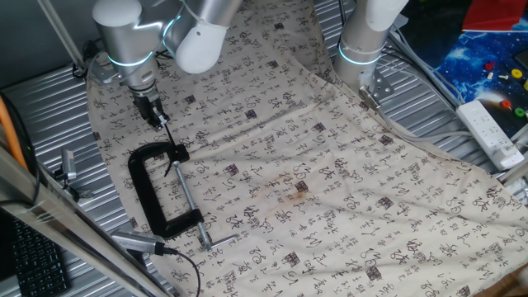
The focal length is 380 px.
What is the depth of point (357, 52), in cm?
106.3
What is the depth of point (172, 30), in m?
0.770
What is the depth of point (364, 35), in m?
1.008
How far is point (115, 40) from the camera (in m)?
0.778
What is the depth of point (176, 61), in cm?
77.8
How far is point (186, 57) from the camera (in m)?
0.760
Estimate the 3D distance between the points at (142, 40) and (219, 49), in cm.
16.3
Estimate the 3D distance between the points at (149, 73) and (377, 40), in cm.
59.8
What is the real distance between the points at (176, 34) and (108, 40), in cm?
14.4
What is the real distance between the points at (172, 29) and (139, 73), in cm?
15.7
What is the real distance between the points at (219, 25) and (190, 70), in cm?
11.3
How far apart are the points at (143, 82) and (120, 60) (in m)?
0.081
